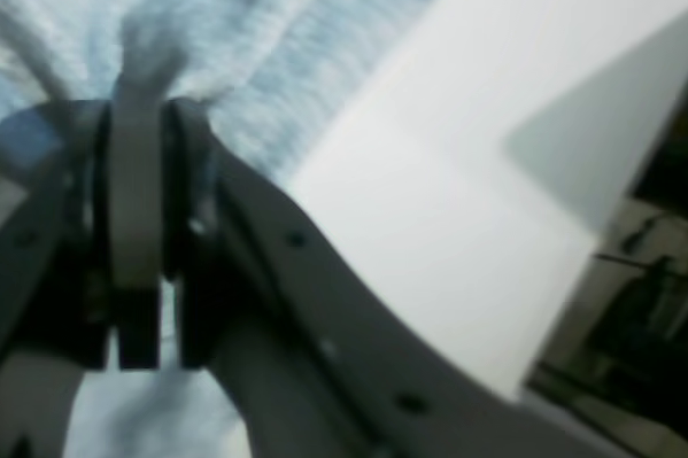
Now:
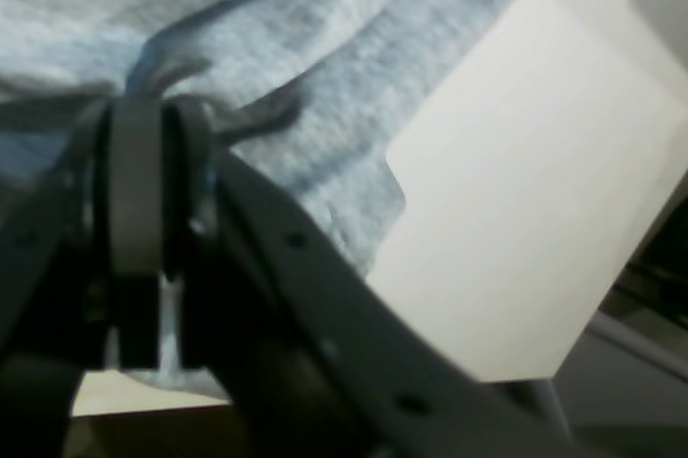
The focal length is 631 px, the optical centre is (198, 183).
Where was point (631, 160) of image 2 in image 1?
[525, 282]
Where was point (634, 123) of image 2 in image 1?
[524, 251]
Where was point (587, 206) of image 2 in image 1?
[486, 323]
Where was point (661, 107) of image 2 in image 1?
[548, 237]
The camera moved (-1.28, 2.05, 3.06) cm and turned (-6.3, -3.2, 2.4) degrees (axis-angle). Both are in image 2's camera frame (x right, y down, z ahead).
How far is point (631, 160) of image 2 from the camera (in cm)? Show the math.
Match in image 1: (525, 282)
Lens distortion: small
Without the rotation = (525, 282) rotated by (6.3, 3.2, -2.4) degrees = (570, 199)
Shift in x = 570 - 631 = -61 px
Pixels from centre = 570 - 198 = 372 px
Depth = (focal length · move right - pixels from centre · move ahead) / shift = (631 · (-1.28) - 372 · 3.06) / (-61) = (-807.68 - 1138.32) / (-61) = -1946 / (-61) = 31.9 cm
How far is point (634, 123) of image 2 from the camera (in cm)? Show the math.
Match in image 1: (524, 251)
Lens distortion: small
Without the rotation = (524, 251) rotated by (6.3, 3.2, -2.4) degrees = (570, 168)
Shift in x = 570 - 634 = -64 px
Pixels from centre = 570 - 198 = 372 px
Depth = (focal length · move right - pixels from centre · move ahead) / shift = (631 · (-1.28) - 372 · 3.06) / (-64) = (-807.68 - 1138.32) / (-64) = -1946 / (-64) = 30.4 cm
